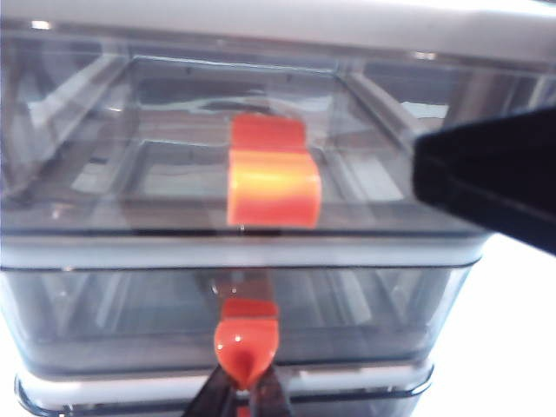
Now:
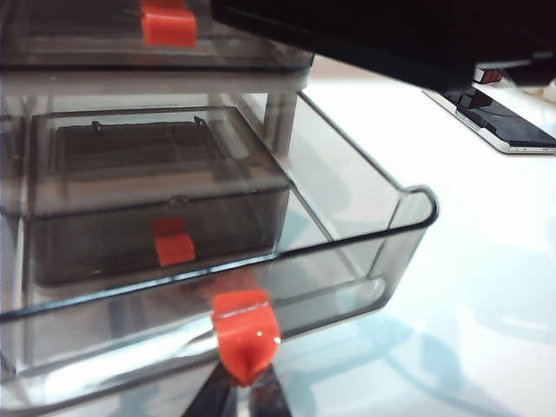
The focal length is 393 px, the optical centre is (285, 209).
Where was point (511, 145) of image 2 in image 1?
out of view
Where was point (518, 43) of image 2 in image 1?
moved
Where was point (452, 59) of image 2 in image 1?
moved
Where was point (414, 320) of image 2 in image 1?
out of view
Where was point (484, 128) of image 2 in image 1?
out of view
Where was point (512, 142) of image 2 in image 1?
out of view
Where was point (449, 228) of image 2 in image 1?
out of view
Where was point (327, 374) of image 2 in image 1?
out of view
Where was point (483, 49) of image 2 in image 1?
moved
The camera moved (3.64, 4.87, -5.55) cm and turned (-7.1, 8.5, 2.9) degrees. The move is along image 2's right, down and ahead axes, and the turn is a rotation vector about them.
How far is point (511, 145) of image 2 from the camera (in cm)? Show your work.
Match in image 1: out of view, so can't triangulate
Estimated depth ~ 39.6 cm
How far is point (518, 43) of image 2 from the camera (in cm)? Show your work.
Match in image 1: it moved, so can't triangulate
Estimated depth ~ 8.6 cm
